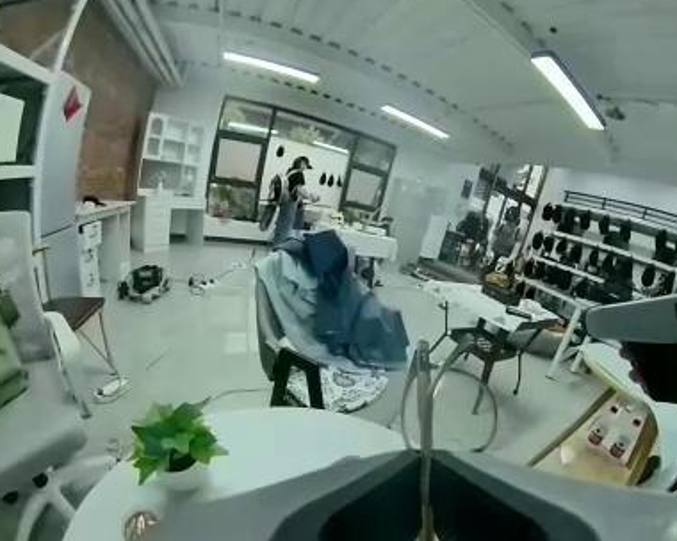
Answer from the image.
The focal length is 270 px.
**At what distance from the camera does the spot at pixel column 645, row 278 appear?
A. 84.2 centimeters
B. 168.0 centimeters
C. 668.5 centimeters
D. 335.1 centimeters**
B

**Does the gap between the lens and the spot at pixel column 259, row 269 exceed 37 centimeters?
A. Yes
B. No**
A

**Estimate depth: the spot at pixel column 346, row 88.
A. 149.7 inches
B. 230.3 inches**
A

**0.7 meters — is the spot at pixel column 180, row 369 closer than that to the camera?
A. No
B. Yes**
A

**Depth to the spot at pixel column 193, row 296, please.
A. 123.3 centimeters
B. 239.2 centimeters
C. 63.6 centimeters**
B

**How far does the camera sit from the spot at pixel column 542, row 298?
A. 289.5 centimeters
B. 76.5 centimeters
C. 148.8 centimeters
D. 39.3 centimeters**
A

